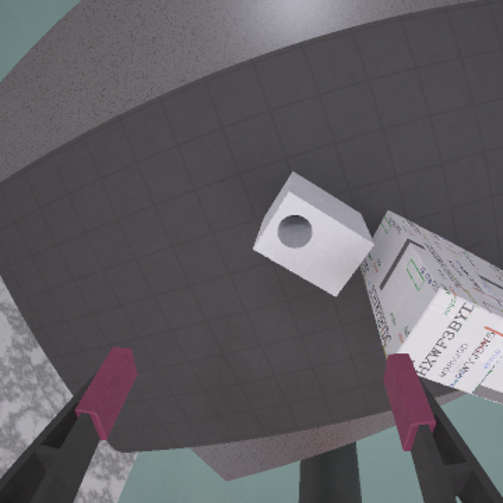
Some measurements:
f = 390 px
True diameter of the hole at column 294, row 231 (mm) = 22
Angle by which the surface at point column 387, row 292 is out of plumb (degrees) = 0
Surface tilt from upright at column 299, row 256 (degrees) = 90
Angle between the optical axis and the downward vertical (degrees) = 23
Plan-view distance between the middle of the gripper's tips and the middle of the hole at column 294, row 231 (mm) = 9
